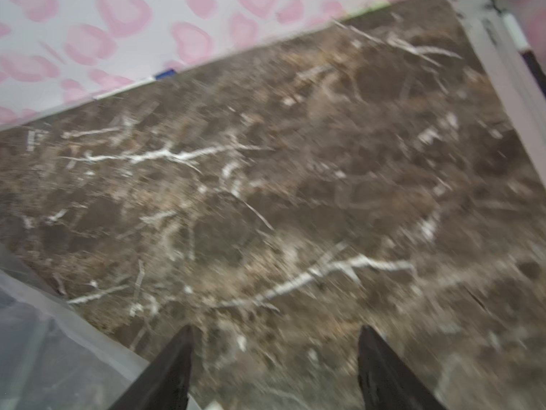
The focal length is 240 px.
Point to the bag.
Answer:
(4,322)

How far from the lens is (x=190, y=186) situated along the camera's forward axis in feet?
0.977

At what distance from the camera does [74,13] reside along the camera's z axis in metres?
0.305

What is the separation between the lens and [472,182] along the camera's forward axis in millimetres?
230

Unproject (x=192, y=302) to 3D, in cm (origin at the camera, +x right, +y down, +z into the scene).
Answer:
(-8.5, 9.5, 25.7)

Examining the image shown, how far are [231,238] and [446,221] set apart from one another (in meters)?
0.213

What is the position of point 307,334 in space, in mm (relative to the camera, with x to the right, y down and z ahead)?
(32, 111, 225)

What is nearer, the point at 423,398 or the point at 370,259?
the point at 423,398

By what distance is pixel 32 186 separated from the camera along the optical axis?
360mm

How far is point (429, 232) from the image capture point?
0.741 feet

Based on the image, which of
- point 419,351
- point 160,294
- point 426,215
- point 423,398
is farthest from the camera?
point 160,294

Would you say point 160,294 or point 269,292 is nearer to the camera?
point 269,292

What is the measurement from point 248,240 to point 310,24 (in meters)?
0.286

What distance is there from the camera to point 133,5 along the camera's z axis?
11.99 inches

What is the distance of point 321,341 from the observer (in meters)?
0.221

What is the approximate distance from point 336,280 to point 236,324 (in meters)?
0.106

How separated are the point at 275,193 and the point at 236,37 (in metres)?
0.242

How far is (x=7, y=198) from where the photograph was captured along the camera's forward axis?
366mm
